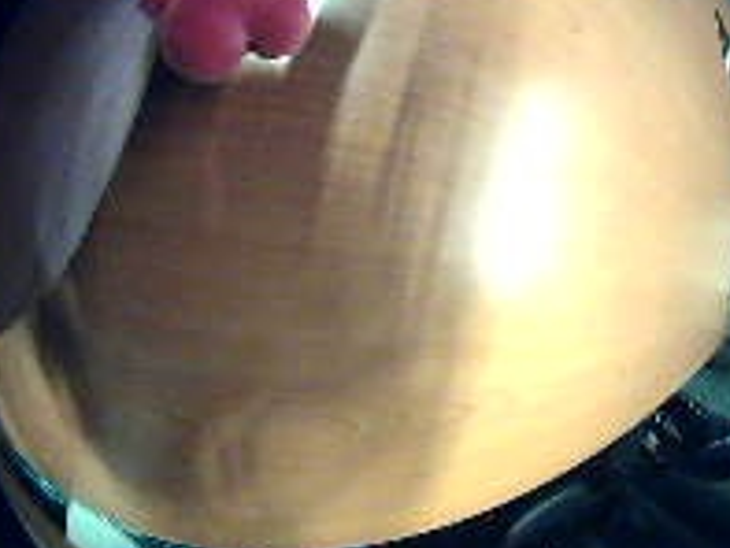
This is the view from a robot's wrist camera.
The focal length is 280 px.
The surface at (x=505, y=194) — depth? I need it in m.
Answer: 0.105 m
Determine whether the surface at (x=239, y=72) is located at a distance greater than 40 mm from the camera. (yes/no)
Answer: yes
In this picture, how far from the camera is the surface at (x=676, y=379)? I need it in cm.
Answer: 25.3 cm
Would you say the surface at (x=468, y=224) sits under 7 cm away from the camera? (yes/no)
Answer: no
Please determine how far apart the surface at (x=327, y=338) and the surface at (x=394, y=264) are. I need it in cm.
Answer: 3.9 cm
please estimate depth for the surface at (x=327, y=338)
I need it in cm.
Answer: 10.9 cm
